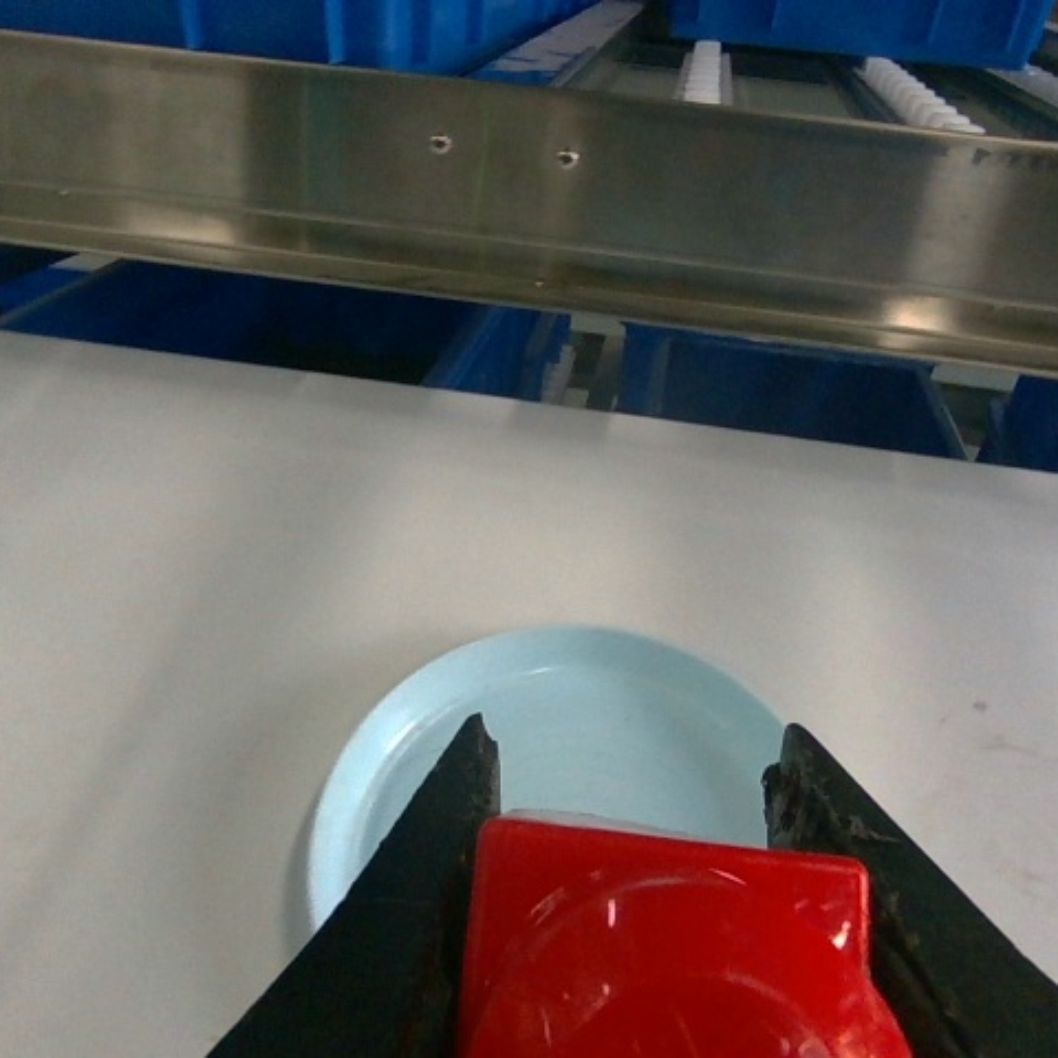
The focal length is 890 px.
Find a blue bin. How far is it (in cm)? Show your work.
Pixel: (973, 34)
Edges: (675, 34), (1041, 34)
Size in pixels = 1041 - 675 = 366 px
Real size ~ 32.3 cm
Distance from the camera = focal length * real size / size in pixels = 890 * 32.3 / 366 = 78.5 cm
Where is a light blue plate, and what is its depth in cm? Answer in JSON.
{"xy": [611, 726], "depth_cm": 35.1}
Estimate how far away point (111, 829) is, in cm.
31.2
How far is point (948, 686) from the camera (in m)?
0.381
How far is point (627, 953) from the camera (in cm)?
6.4
